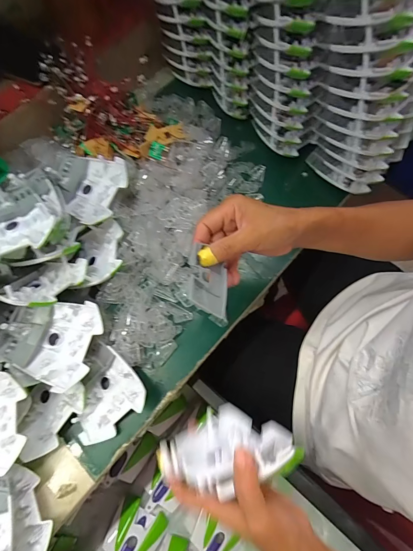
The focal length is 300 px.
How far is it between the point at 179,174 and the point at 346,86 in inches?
9.38

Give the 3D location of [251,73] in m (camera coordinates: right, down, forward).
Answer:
(0.071, -0.317, 0.473)

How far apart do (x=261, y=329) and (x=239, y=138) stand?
13.69 inches

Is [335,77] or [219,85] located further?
[219,85]

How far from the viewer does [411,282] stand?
0.486m

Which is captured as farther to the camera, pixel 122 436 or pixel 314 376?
pixel 314 376

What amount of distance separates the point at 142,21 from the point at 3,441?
2.173 ft

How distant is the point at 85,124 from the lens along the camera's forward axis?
459mm

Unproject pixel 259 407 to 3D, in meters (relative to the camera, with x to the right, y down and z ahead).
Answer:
(0.094, 0.232, 0.527)

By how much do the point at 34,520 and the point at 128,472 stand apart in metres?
0.258

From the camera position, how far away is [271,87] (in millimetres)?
430

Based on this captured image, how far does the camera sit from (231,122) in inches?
20.91

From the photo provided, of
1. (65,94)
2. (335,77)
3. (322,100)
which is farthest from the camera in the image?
(65,94)

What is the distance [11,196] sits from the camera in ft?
1.239

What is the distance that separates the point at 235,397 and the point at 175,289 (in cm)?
24.8

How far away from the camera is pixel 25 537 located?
12.75 inches

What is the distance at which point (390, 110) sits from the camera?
0.365 metres

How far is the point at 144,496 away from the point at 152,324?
1.223 ft

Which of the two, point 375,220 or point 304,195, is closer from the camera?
point 375,220

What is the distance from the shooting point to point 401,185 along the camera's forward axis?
113.9 cm

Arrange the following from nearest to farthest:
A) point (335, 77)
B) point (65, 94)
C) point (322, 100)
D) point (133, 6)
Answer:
point (335, 77) < point (322, 100) < point (65, 94) < point (133, 6)

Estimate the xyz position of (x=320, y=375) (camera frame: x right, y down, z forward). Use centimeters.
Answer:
(17.0, 15.0, 44.8)

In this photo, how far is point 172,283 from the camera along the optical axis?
0.424 m
